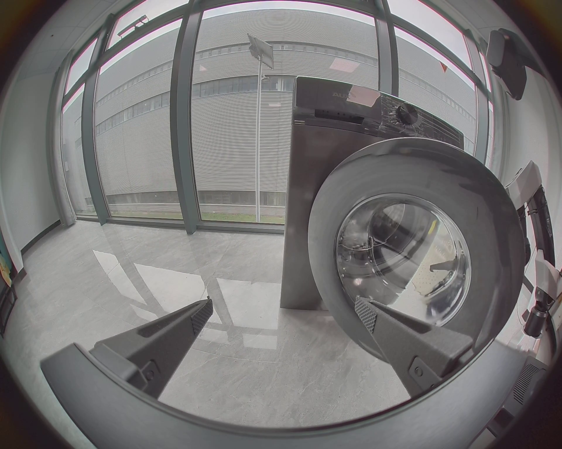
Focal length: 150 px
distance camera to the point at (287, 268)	20.5 inches.
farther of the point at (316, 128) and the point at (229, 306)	The point at (229, 306).
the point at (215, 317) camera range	23.1 inches.
